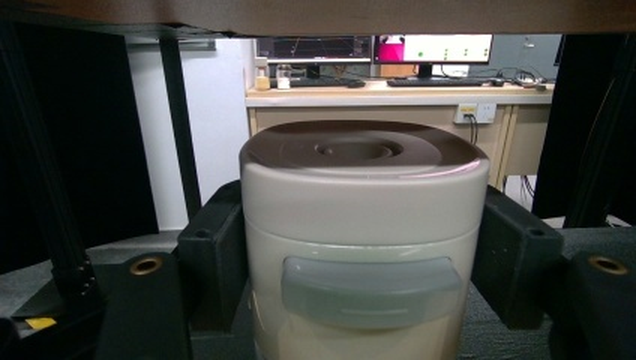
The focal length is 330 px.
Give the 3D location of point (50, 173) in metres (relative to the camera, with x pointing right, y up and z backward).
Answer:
(-0.966, 0.026, -1.163)

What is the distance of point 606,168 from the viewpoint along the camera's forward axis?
1216 millimetres

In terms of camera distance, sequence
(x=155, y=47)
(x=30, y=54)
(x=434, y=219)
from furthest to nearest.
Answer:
(x=155, y=47) > (x=30, y=54) > (x=434, y=219)

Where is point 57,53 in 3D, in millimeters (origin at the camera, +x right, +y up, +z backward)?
(-919, 449, -1139)

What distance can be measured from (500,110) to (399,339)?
67.66 inches

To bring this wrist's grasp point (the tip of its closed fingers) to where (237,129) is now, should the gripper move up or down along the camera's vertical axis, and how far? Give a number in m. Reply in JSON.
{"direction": "up", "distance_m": 0.240}

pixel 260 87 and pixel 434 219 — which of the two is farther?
pixel 260 87

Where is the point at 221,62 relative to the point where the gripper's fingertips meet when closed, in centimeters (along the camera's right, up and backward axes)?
(-42.6, 51.5, -128.1)

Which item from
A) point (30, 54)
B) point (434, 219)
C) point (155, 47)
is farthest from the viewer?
point (155, 47)

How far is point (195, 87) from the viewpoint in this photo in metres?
1.42

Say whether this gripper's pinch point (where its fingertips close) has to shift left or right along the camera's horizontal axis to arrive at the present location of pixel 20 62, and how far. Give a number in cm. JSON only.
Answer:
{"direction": "left", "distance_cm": 98.5}

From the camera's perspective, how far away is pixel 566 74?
117.7 centimetres

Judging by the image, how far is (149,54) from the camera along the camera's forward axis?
1369 mm

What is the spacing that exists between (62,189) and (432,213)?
4.938ft

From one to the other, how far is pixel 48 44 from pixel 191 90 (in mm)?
491

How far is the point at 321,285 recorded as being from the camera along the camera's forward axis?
0.231 feet

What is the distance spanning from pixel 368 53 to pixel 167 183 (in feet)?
4.13

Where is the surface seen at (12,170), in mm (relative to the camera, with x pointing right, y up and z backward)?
(-1124, 37, -1189)

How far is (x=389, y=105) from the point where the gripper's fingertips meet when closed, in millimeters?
1459

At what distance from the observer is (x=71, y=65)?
3.811 feet

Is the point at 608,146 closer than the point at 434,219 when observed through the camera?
No

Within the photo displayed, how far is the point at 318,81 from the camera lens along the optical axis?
1.70 m

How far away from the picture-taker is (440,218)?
0.242 feet

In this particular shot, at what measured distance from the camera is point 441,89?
156.3 centimetres

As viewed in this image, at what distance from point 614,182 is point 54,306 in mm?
2213

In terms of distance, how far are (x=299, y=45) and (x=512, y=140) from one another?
118.9 centimetres

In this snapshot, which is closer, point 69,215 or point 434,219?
point 434,219
